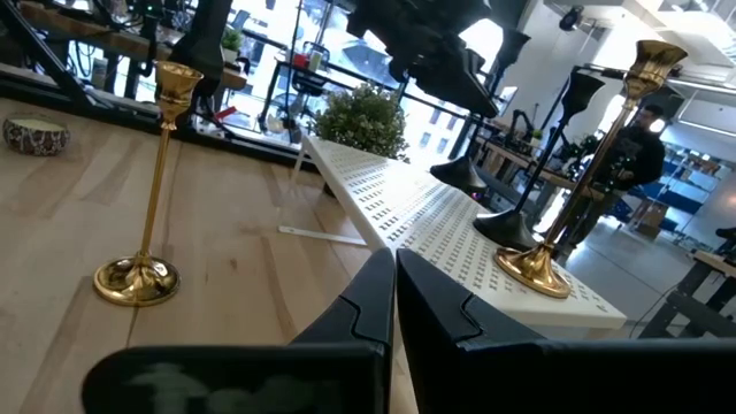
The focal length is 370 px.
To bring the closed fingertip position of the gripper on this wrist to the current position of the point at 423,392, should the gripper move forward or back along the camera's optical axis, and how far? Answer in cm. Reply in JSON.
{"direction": "back", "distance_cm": 3.0}

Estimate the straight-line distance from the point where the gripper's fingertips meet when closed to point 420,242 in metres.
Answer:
0.183

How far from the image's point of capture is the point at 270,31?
3.279 metres

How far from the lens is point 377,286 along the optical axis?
0.262 ft

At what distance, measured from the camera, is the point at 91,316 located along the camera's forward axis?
27.7 centimetres

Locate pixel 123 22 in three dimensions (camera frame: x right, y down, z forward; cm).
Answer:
(-93.2, -71.5, 143.4)

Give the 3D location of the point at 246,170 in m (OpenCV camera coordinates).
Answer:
(-0.205, -0.064, 0.648)

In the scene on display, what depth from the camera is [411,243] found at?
28.1cm

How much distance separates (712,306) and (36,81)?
3.509 metres

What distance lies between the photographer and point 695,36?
2964mm

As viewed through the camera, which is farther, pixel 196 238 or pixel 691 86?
pixel 691 86

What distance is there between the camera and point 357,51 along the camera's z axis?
3.520 m

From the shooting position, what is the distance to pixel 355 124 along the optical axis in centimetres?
61.0

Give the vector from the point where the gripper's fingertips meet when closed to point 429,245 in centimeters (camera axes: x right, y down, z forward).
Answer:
(3.9, 1.1, 18.3)

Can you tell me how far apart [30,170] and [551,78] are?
412.2 centimetres

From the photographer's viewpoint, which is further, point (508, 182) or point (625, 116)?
point (508, 182)

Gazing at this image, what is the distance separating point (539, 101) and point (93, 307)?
412.7 centimetres

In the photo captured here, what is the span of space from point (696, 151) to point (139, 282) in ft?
14.310

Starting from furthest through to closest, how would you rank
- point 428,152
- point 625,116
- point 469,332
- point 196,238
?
point 428,152
point 196,238
point 625,116
point 469,332

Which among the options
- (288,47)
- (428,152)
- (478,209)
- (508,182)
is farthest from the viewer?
(428,152)

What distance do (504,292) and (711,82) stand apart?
421.0cm

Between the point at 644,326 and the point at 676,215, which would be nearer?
the point at 644,326

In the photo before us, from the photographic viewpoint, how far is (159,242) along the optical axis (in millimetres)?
387

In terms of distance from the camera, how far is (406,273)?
88 millimetres

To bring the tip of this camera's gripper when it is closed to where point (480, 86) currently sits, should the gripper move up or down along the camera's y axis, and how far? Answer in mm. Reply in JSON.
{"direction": "up", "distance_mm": 148}

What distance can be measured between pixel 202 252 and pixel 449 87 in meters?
0.320

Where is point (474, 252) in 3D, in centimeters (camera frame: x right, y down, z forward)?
(9.1, 3.7, 31.5)
